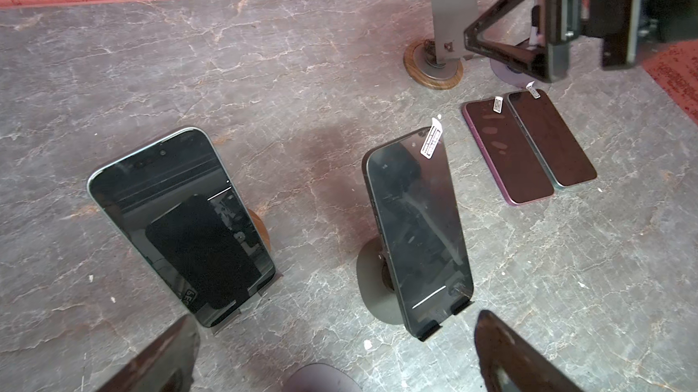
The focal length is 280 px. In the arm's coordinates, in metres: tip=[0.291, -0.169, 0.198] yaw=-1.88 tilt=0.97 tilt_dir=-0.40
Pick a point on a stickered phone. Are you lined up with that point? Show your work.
Stickered phone: at (415, 232)
Going straight down, the gripper lands at: (307, 332)
Offset right in the image ≈ 0.074 m
Offset up in the image ≈ 0.061 m
Image right, in the arm's axes = (cos(yaw), sin(yaw)) = (cos(-1.88), sin(-1.88)) = (-0.304, -0.953)
Image up, in the arm's axes = (-sin(yaw), cos(yaw)) = (0.953, -0.304)
Move = offset right × image right + offset up × image up = 0.074 × (-0.304, -0.953) + 0.061 × (0.953, -0.304) = (0.036, -0.089) m
New position = tip + move = (0.291, -0.169) + (0.036, -0.089) = (0.327, -0.258) m
Distance to move = √(0.036² + (-0.089)²) = 0.096 m
Lined up (within 0.02 m)? 0.096 ≥ 0.02, so no
